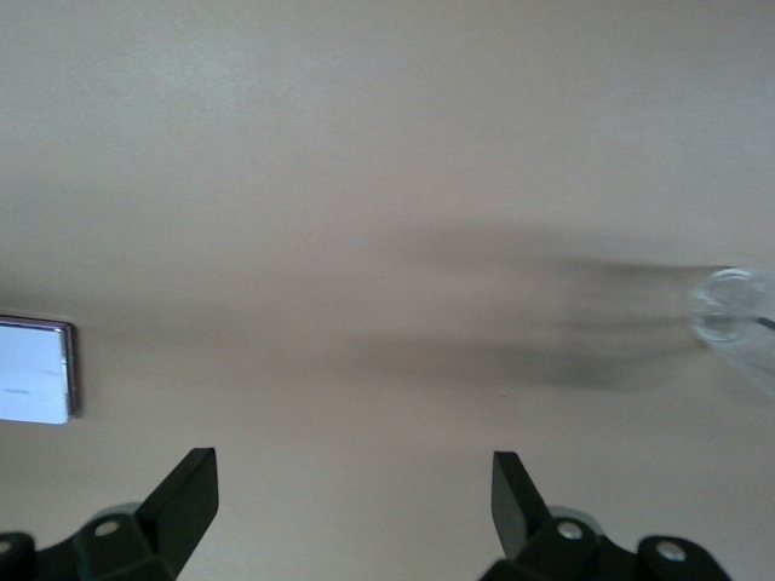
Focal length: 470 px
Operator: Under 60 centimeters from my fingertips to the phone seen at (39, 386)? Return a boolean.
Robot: true
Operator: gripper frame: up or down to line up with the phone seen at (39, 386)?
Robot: down
